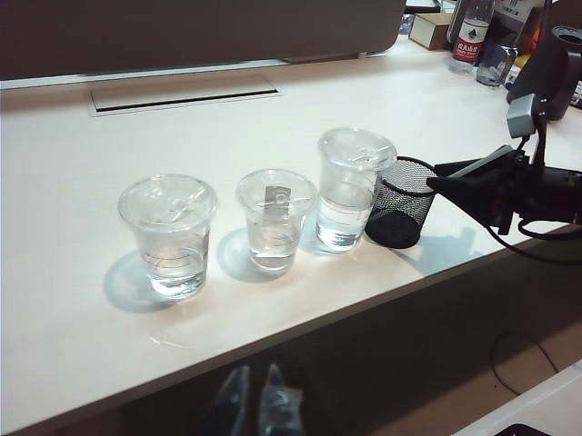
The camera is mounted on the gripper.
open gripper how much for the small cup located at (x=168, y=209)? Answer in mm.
82
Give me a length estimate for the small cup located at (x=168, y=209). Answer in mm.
138
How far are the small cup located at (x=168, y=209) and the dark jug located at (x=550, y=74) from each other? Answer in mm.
890
